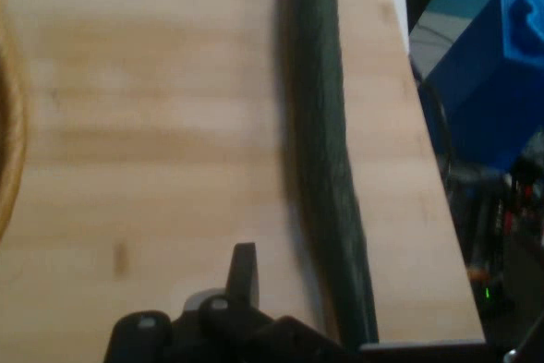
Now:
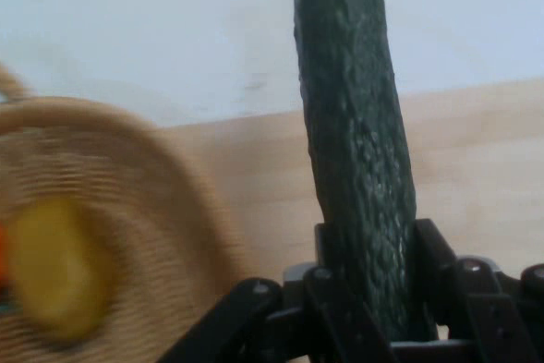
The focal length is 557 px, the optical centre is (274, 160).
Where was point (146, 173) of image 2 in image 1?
out of view
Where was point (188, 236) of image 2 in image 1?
out of view
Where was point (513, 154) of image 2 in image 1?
out of view
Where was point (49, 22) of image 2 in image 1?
out of view
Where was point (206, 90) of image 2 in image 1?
out of view
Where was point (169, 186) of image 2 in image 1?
out of view
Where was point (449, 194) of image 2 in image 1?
[192, 3]
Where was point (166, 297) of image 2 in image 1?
out of view
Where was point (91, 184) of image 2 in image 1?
out of view
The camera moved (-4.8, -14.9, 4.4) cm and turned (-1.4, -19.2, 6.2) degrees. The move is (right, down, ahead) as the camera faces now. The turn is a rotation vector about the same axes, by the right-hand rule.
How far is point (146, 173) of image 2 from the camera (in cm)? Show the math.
In image 1: out of view, so can't triangulate
Depth by eye ≈ 36.6 cm
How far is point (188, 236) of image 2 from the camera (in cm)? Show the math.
In image 1: out of view, so can't triangulate
Depth by eye ≈ 35.5 cm
